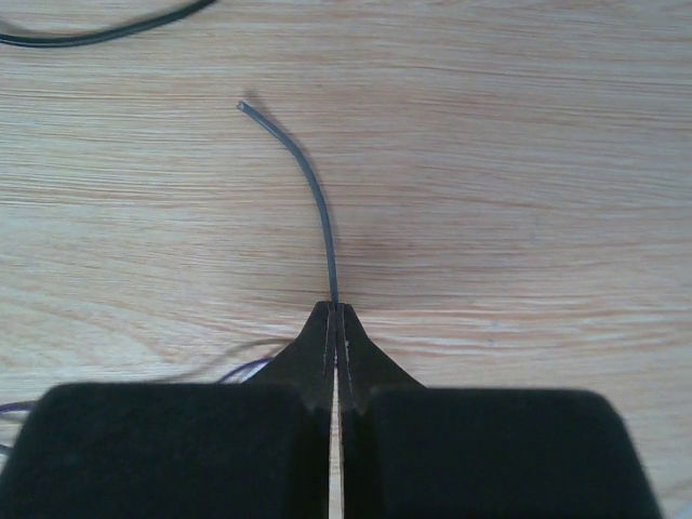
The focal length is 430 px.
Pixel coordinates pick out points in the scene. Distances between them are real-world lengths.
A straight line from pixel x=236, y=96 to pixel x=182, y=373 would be 10.2 centimeters long.
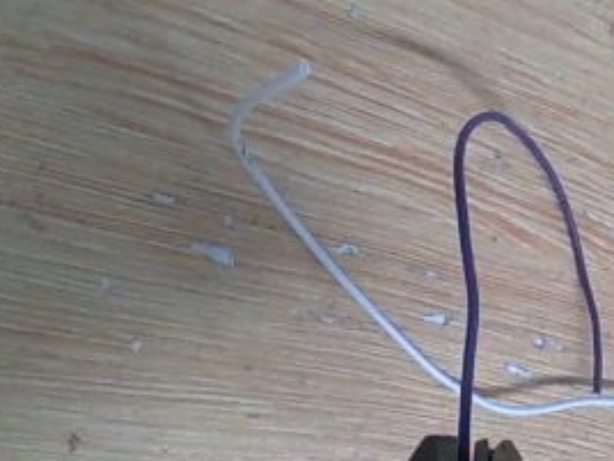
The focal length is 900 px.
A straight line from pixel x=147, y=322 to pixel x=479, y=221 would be 7.7 centimeters long.
